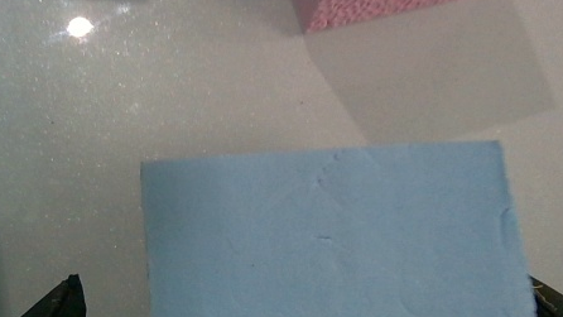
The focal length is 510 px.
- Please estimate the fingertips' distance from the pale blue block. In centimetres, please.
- 2.9 centimetres.
